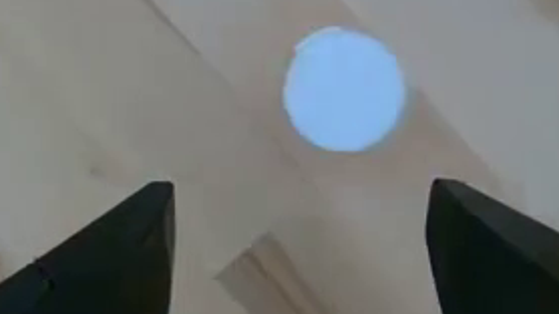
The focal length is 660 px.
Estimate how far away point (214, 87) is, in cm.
20.7
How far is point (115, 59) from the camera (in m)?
0.21
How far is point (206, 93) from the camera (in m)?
0.21
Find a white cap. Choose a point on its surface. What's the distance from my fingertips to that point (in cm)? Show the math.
Where the fingertips would meet: pixel (307, 210), depth ≈ 10.9 cm
White cap: pixel (344, 81), depth ≈ 14.4 cm
Forward = object depth − fingertip depth = 14.4 − 10.9 = 3.5 cm
Right of the fingertips ≈ 1.2 cm
Down from the fingertips ≈ -2.2 cm
Distance = √(forward² + right² + down²) = √(3.5² + 1.2² + (-2.2)²) = 4.3 cm
